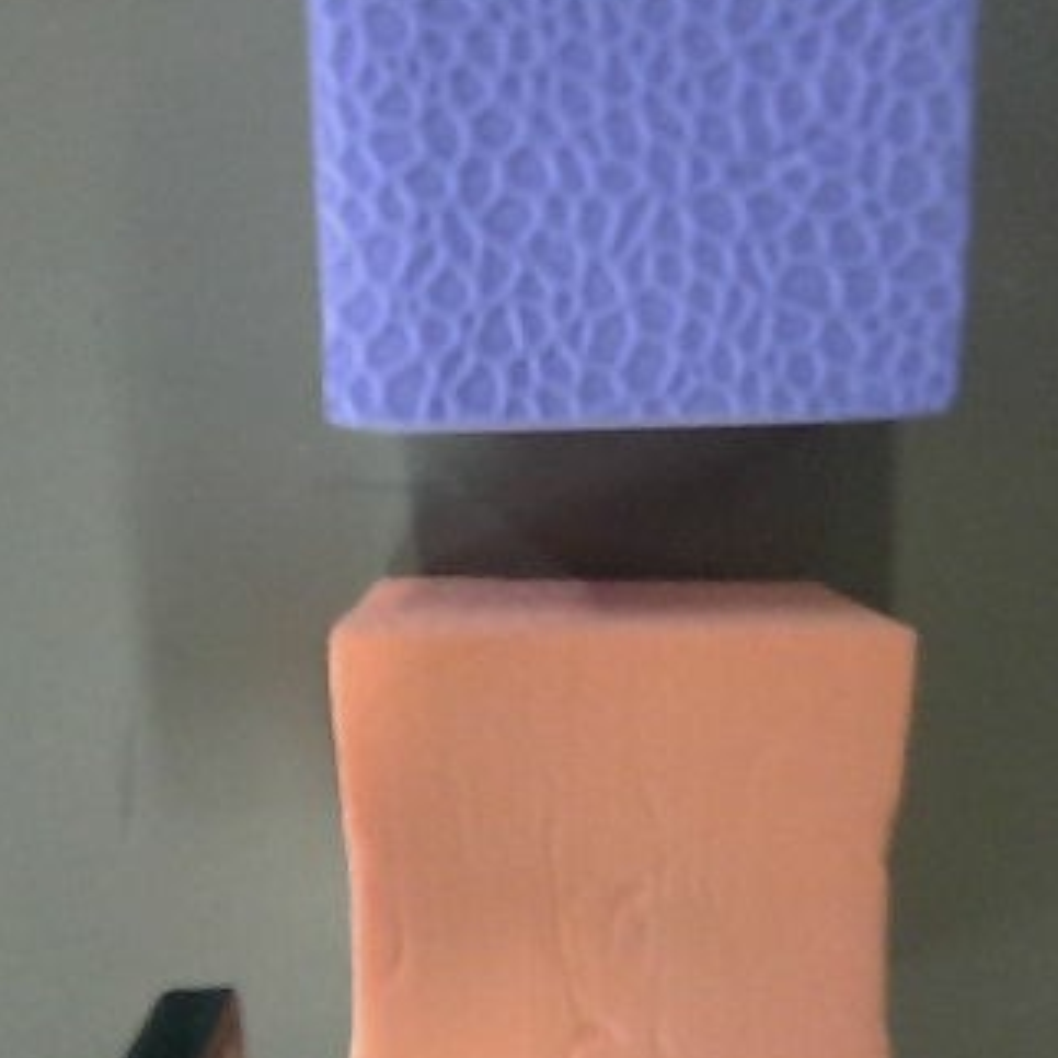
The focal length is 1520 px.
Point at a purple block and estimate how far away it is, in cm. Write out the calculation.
Position in the image: (645, 116)
Opposite edges: (317, 151), (967, 151)
Apparent size = 967 - 317 = 650 px
Actual size: about 5.8 cm
Depth = focal length * actual size / apparent size = 1520 * 5.8 / 650 = 13.6 cm
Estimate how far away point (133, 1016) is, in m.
0.203
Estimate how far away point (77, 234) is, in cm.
19.2
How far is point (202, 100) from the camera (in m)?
0.190
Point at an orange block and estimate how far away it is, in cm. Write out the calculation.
Position in the image: (622, 790)
Opposite edges: (353, 893), (885, 893)
Apparent size = 885 - 353 = 532 px
Actual size: about 5.3 cm
Depth = focal length * actual size / apparent size = 1520 * 5.3 / 532 = 15.1 cm
